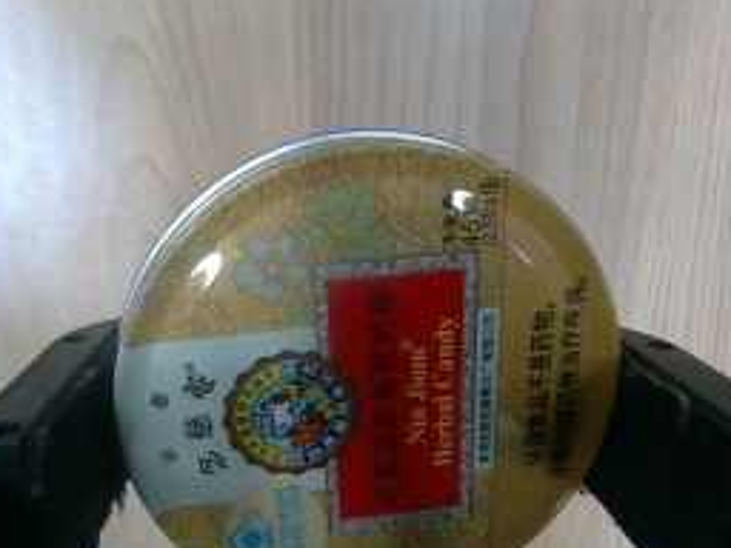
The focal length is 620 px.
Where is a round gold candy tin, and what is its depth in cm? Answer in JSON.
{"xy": [366, 352], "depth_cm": 7.9}
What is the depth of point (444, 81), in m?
0.177
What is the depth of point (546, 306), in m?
0.080
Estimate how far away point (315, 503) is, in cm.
8.5
